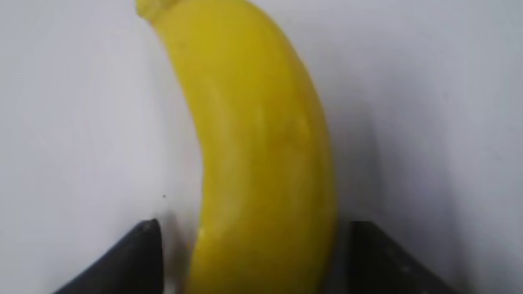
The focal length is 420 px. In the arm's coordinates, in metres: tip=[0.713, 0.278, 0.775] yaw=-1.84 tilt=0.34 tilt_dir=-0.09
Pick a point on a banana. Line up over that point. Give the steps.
Banana: pixel (259, 178)
Where the gripper would land: (256, 254)
Offset right in the image: about 0.002 m
Offset up in the image: about 0.026 m
Image right, in the arm's axes = (cos(yaw), sin(yaw)) = (cos(-1.84), sin(-1.84)) = (-0.266, -0.964)
Image up, in the arm's axes = (-sin(yaw), cos(yaw)) = (0.964, -0.266)
Move = offset right * image right + offset up * image up = 0.002 * (-0.266, -0.964) + 0.026 * (0.964, -0.266) = (0.025, -0.009) m
New position = tip + move = (0.713, 0.278) + (0.025, -0.009) = (0.738, 0.269) m
Length of the move = sqrt(0.025^2 + (-0.009)^2) = 0.027 m
Lined up to begin with (within 0.02 m)? 0.027 >= 0.02, so no
